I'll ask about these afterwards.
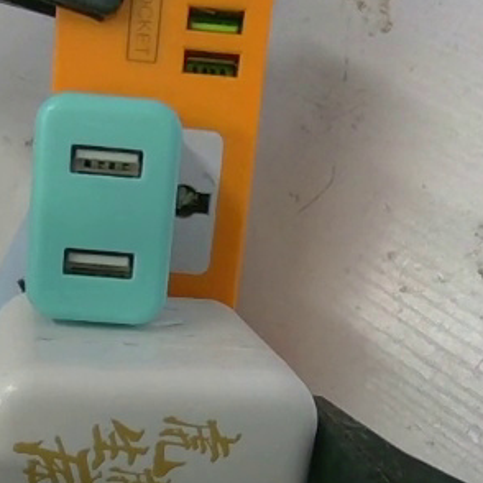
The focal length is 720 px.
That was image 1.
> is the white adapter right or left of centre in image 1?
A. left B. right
A.
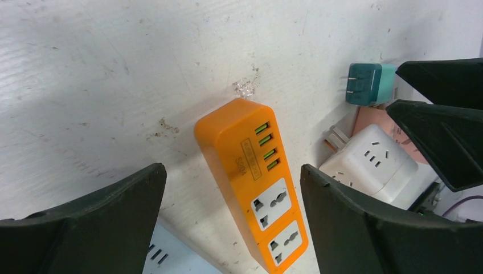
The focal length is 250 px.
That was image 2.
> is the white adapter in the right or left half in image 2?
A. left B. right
B.
